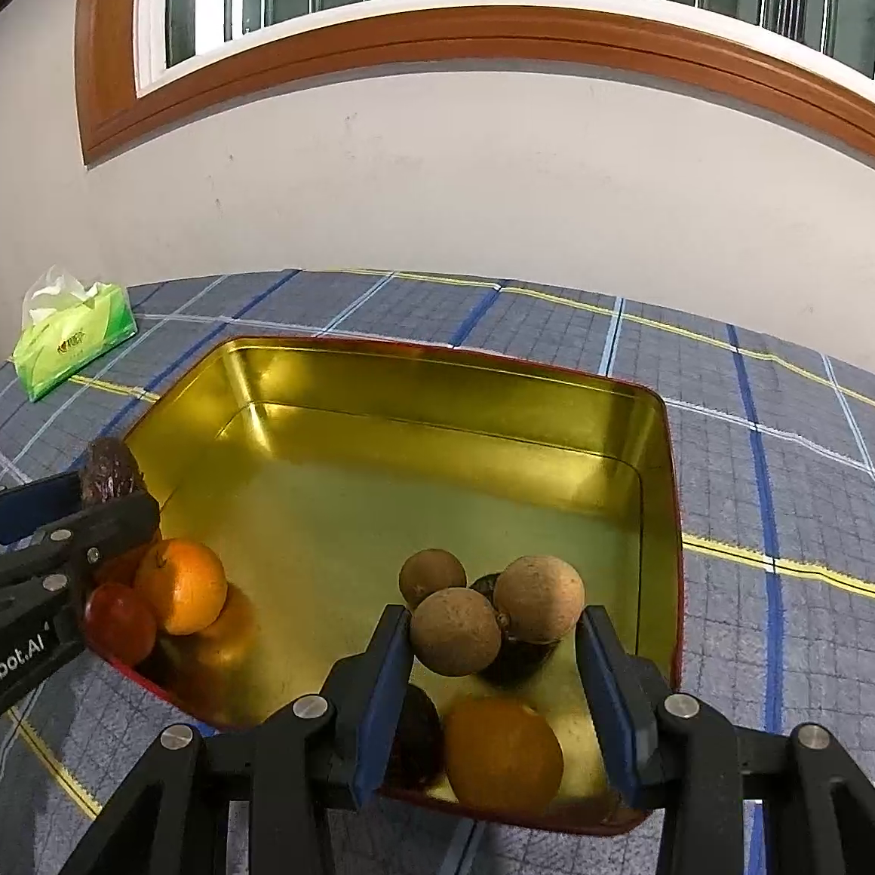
1. In 'from the camera, the red fruit at pixel [121, 626] is on the ___ of the small brown fruit at pixel [540, 592]', which option is incorrect, right or left?
1. right
2. left
1
2. Suppose each object is pasted where the other one was. Is the red fruit at pixel [121, 626] now to the left or right of the small brown fruit at pixel [540, 592]?
1. left
2. right
2
3. Using the usual image convention with the origin at the top-left corner, which has a smaller row index: the dark wrinkled fruit at pixel [108, 473] or the red fruit at pixel [121, 626]?
1. the dark wrinkled fruit
2. the red fruit
1
4. If air were blown at the dark wrinkled fruit at pixel [108, 473] from the outside inward toward the photo's middle, which way would the dark wrinkled fruit at pixel [108, 473] be pushed, left or right?
1. right
2. left
1
5. Should the operator aim the camera further left or right to push the dark wrinkled fruit at pixel [108, 473] out of the frame sooner?
1. left
2. right
2
